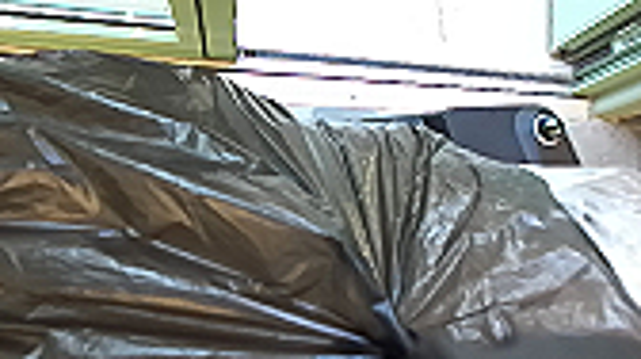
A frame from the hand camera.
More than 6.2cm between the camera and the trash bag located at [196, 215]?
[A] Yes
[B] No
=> [A]
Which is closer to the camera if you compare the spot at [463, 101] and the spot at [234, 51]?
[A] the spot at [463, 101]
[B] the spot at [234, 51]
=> [B]
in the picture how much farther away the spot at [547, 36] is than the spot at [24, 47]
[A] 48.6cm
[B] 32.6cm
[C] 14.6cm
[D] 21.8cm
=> [B]
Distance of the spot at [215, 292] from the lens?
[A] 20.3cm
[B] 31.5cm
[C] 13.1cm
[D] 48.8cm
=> [C]
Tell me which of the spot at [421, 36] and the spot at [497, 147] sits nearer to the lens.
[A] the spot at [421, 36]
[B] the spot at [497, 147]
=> [B]
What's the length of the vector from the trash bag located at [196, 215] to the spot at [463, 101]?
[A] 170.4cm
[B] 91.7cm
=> [B]
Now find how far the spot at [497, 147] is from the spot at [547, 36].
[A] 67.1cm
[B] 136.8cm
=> [A]
